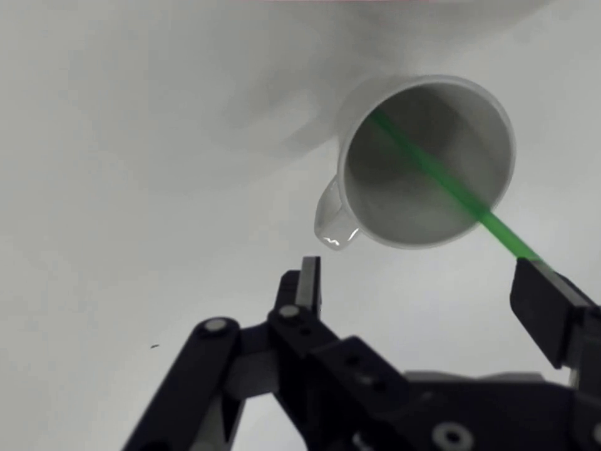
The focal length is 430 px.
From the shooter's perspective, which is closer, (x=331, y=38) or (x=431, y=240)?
(x=431, y=240)

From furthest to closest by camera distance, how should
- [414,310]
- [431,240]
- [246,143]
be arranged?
1. [414,310]
2. [246,143]
3. [431,240]

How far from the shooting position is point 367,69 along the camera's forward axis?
0.28m

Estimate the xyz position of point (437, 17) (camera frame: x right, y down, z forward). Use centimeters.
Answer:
(8.9, -13.4, 27.1)

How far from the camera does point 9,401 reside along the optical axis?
40.7 cm

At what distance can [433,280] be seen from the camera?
362 mm

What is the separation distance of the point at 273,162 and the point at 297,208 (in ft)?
0.13

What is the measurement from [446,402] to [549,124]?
11.71 inches

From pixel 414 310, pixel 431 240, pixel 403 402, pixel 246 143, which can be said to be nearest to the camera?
pixel 403 402

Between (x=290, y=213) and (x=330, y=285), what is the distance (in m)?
0.07

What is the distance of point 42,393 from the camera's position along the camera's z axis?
0.40 metres

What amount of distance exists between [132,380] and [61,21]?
0.29 m

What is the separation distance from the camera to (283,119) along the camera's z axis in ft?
0.98

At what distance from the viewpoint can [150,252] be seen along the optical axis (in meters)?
0.34

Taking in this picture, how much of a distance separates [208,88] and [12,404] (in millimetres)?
343

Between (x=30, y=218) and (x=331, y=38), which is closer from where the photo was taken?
(x=331, y=38)

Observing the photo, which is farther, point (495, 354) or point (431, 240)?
point (495, 354)

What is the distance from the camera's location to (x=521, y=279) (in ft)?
0.50

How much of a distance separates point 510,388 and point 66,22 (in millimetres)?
303

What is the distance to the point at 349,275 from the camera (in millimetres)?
358

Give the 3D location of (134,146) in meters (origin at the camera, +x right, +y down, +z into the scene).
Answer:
(-0.113, -0.055, 0.304)

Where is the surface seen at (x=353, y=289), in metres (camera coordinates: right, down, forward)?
(0.046, 0.054, 0.363)

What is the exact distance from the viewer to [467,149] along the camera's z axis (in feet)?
0.78
